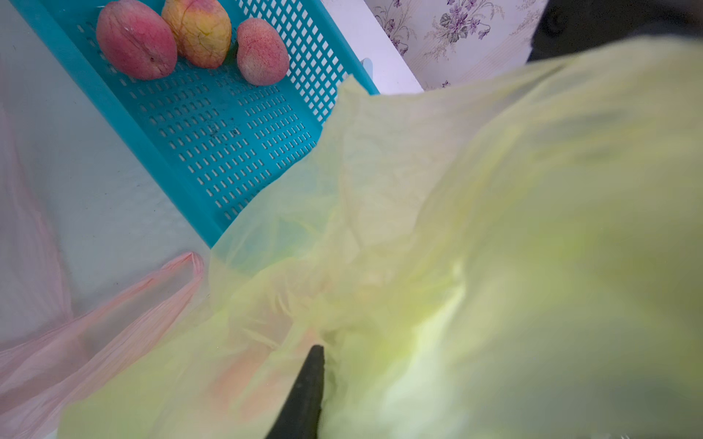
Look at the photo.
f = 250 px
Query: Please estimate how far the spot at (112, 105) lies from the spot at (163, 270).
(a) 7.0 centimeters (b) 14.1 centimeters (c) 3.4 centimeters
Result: (b)
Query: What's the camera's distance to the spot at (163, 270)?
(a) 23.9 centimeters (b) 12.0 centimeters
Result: (a)
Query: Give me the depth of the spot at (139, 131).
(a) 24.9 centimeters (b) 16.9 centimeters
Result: (b)
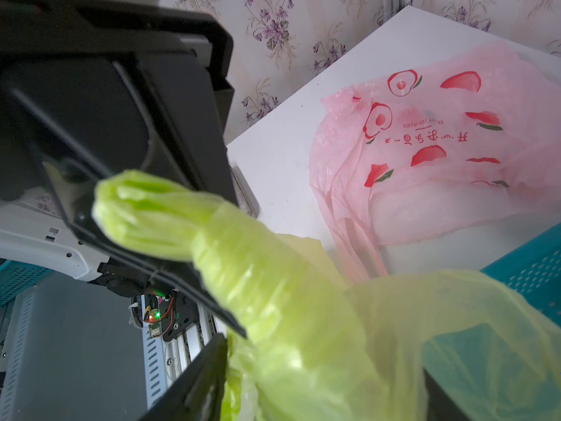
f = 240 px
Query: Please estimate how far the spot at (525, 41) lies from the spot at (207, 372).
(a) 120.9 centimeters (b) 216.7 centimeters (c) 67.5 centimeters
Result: (c)
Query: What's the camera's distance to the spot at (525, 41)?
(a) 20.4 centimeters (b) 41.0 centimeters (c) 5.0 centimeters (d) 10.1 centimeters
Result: (b)
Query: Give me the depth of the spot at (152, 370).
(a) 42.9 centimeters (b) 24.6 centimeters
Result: (a)
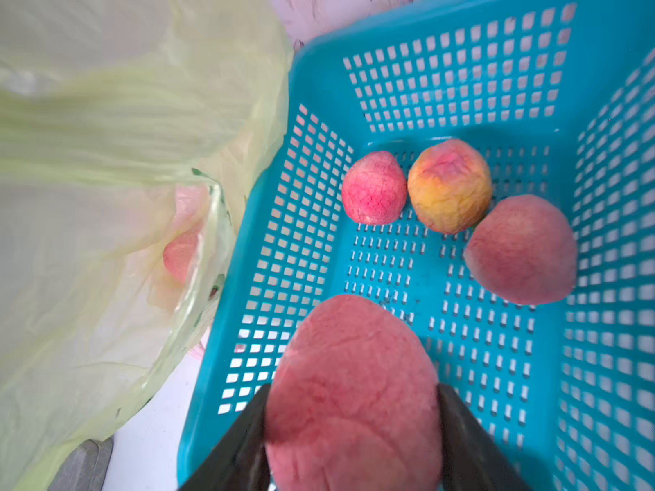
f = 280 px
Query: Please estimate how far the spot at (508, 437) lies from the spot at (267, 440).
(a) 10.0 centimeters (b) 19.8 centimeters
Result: (b)
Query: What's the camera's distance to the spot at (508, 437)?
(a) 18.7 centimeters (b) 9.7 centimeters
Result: (a)
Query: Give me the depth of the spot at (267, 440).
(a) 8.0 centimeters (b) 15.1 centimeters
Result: (a)
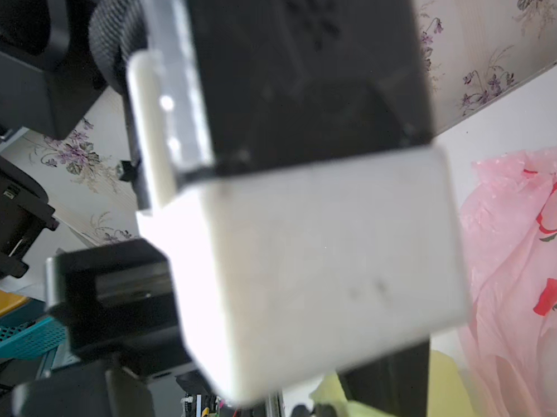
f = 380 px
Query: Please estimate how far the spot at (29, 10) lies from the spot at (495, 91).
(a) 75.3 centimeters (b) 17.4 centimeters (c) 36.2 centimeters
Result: (a)
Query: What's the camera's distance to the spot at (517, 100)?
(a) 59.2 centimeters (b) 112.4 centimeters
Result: (a)
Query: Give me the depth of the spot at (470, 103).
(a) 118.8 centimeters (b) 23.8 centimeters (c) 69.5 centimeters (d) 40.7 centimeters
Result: (c)
